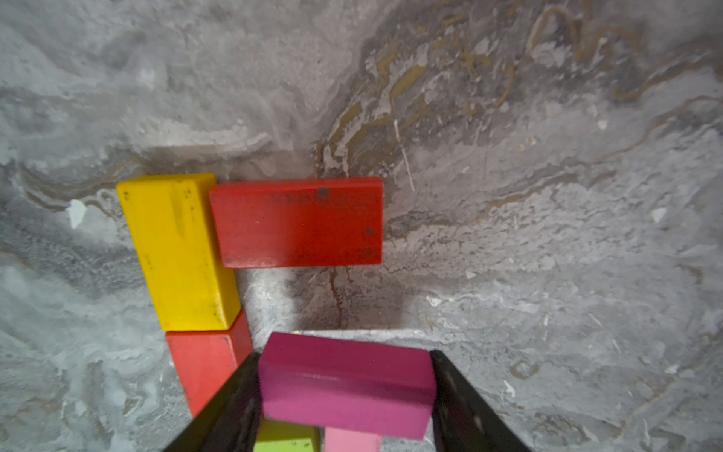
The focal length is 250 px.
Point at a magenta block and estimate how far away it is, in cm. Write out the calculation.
Location: (360, 387)
Opposite edges: (258, 373), (434, 397)
Span in the image = sqrt((434 - 258)**2 + (397 - 373)**2) = 178 px
True span ~ 5.9 cm
Depth = focal length * true span / span in the image = 250 * 5.9 / 178 = 8.3 cm
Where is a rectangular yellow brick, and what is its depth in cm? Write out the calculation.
Location: (167, 204)
Opposite edges: (164, 175), (195, 330)
Span in the image = sqrt((195 - 164)**2 + (330 - 175)**2) = 158 px
True span ~ 6.1 cm
Depth = focal length * true span / span in the image = 250 * 6.1 / 158 = 9.7 cm
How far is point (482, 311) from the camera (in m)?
0.120
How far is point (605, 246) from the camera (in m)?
0.109
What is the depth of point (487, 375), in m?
0.132
